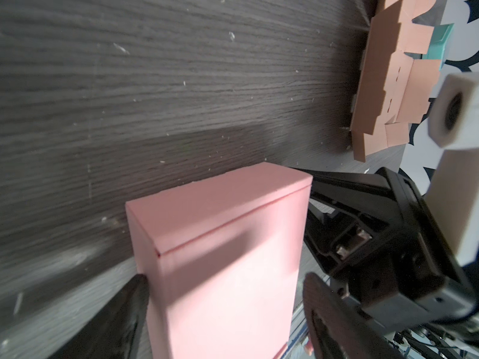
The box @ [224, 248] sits 1.8 cm from the gripper's fingertips.
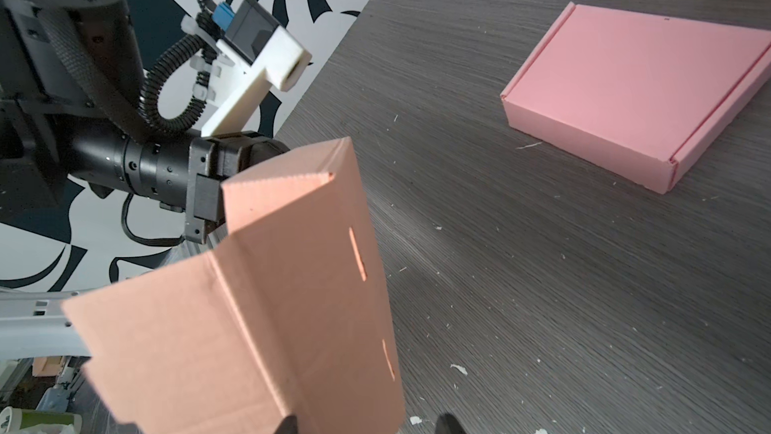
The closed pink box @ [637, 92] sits 30.3 cm from the gripper's fingertips.
